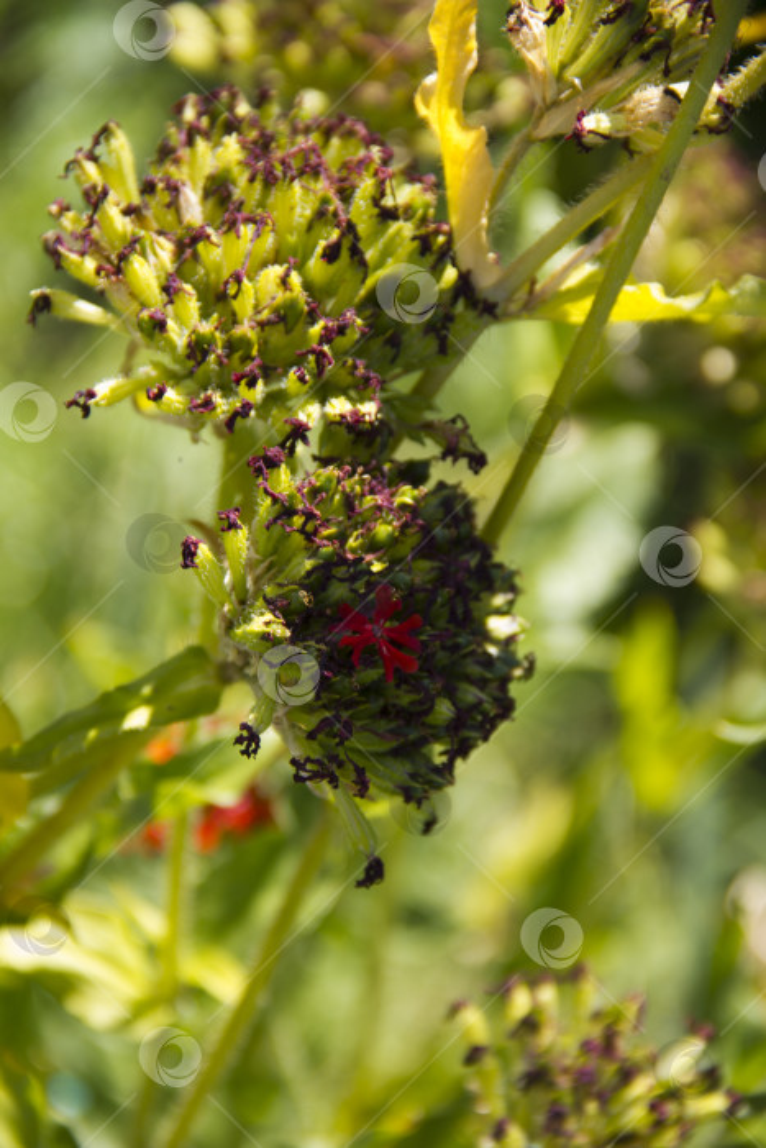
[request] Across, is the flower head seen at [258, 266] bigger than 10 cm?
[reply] Nope
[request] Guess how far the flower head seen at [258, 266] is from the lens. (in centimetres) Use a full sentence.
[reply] From the look of it, the flower head seen at [258, 266] is 31.2 cm from the camera.
